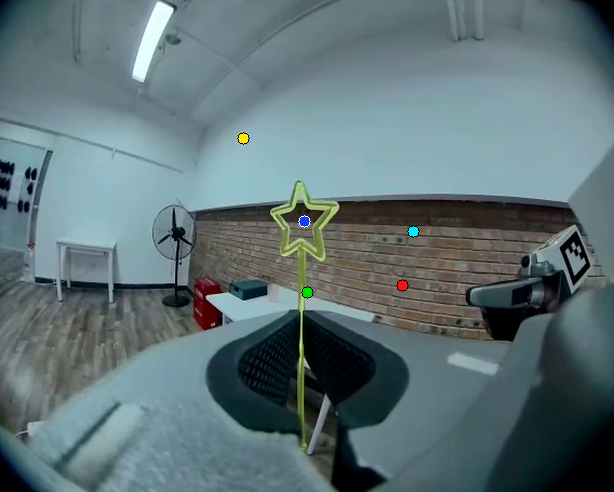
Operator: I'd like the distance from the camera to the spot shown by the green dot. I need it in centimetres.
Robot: 117.0
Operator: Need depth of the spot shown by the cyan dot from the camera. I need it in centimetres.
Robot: 82.9
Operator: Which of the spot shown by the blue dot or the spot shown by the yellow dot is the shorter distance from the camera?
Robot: spot shown by the blue dot
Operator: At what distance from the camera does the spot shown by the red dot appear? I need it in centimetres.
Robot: 84.3
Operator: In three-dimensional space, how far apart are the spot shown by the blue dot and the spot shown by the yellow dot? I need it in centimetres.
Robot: 133.9
